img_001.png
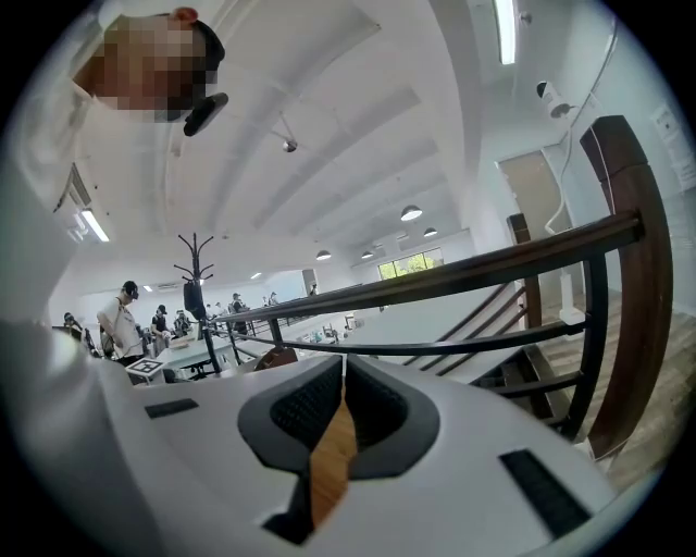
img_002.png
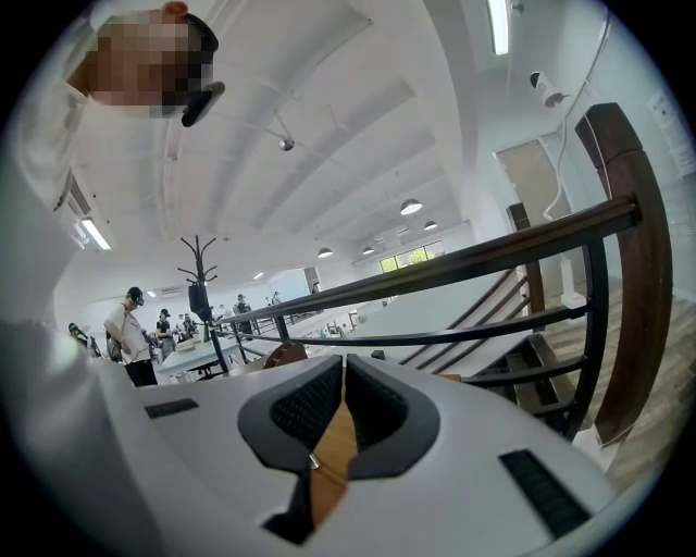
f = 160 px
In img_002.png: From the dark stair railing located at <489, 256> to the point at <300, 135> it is 3.43 meters.
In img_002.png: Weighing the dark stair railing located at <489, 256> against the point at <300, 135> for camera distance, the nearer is the dark stair railing located at <489, 256>.
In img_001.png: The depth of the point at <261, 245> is 5.29 meters.
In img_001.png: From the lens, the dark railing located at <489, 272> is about 0.32 meters away.
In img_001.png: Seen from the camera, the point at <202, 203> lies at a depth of 3.00 meters.
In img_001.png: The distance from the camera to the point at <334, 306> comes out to 0.62 meters.
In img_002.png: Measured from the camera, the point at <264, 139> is 2.18 meters away.
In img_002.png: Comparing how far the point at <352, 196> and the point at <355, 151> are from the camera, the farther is the point at <352, 196>.
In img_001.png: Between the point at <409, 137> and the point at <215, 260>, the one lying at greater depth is the point at <215, 260>.
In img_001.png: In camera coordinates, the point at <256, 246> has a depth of 5.19 meters.
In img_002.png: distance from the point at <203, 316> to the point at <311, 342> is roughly 0.92 meters
